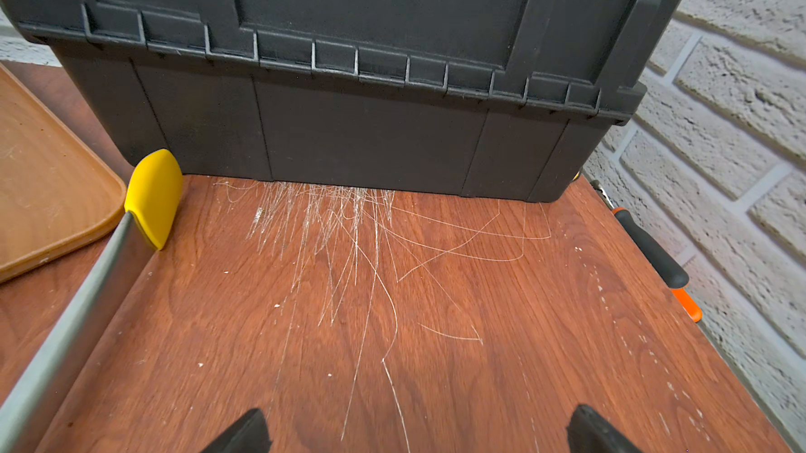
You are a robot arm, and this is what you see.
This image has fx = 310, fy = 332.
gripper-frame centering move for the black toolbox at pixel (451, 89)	right by 1.9 centimeters, up by 8.7 centimeters
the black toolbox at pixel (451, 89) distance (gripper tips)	19.0 centimeters
